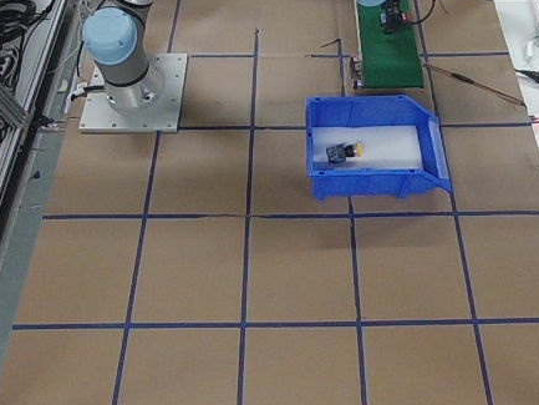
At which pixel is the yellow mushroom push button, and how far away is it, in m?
(336, 153), 1.081 m
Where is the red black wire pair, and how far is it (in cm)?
(459, 77), 125.1 cm
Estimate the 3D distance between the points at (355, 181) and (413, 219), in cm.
16.8
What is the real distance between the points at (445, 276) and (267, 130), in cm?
54.3
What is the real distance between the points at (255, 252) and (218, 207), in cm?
14.1
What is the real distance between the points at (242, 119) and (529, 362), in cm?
83.0
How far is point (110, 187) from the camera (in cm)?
109.6
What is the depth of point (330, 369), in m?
0.902
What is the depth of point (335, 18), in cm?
136.8
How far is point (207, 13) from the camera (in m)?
1.383
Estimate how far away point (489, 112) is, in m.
1.192
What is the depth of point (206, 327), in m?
0.944
